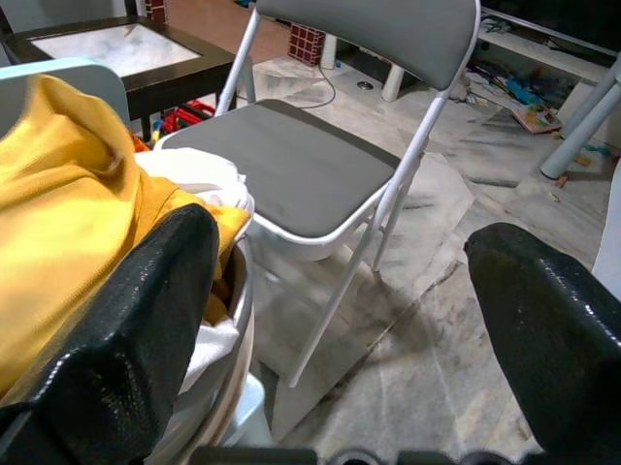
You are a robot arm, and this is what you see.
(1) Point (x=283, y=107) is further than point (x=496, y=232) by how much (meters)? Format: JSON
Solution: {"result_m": 0.809}
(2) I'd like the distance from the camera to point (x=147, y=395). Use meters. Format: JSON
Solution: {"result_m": 0.067}
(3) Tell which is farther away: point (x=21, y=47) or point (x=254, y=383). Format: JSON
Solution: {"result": "point (x=21, y=47)"}
